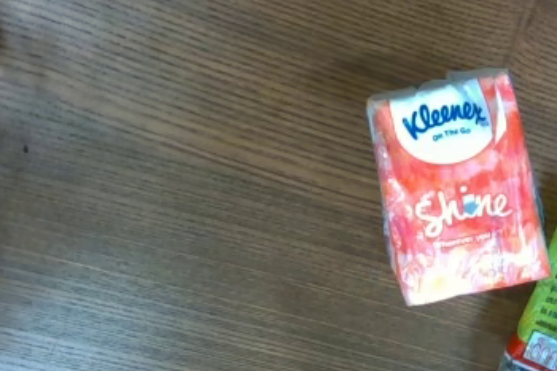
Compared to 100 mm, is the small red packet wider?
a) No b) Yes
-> a
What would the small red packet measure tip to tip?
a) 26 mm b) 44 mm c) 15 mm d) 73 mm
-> d
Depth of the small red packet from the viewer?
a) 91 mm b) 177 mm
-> b
